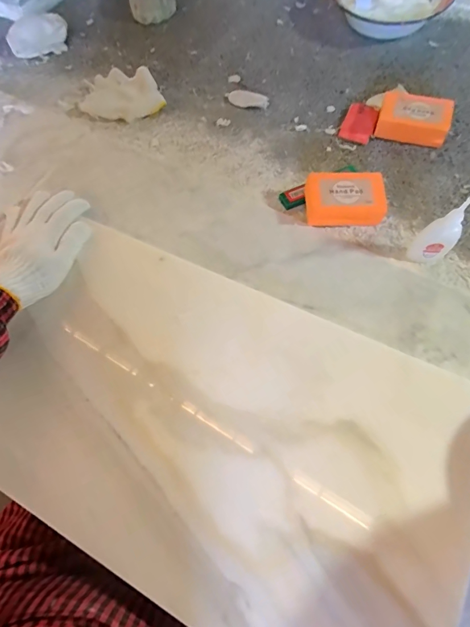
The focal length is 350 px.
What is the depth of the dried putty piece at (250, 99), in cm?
54.2
